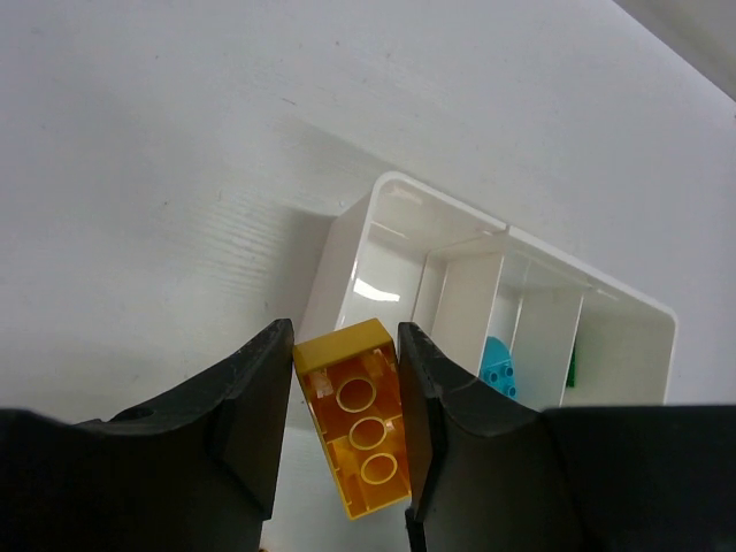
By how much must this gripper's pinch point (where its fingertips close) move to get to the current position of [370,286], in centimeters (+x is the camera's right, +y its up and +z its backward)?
(0.6, 1.3, -19.4)

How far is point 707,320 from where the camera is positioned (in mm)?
554

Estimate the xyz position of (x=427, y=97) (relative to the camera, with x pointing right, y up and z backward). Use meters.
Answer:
(0.047, 0.155, -0.376)

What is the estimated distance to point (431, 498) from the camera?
0.252 ft

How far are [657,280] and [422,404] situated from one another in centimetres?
53.1

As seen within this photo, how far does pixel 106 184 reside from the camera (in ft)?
0.88

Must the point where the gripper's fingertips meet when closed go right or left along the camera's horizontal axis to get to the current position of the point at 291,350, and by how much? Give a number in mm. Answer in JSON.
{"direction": "left", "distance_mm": 18}

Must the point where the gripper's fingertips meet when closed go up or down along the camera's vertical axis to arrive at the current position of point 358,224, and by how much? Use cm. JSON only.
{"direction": "up", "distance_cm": 4.9}

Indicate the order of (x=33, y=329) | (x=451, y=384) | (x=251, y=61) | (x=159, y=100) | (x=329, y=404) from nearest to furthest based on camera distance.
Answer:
(x=451, y=384)
(x=329, y=404)
(x=33, y=329)
(x=159, y=100)
(x=251, y=61)

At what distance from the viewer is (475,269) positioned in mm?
335

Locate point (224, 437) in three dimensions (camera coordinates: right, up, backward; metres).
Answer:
(-0.023, -0.024, -0.071)

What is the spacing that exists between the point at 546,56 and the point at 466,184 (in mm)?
174

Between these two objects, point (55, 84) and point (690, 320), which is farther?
point (690, 320)

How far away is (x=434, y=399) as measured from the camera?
0.269ft

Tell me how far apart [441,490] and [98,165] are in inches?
11.14

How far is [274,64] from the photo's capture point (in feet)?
1.04

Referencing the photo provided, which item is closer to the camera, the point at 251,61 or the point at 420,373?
the point at 420,373

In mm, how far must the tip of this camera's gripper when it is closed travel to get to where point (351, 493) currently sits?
57

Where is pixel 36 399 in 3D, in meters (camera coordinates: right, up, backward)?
(-0.187, -0.066, -0.249)

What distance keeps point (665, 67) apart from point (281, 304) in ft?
1.79

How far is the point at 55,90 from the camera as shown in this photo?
259 millimetres

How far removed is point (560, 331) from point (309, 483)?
0.22 meters

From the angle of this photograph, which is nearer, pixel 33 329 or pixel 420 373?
pixel 420 373

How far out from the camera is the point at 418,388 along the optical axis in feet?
0.30

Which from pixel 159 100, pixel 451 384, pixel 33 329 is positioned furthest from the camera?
pixel 159 100

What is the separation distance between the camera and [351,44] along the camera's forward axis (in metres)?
0.35

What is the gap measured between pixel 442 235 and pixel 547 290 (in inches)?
4.45
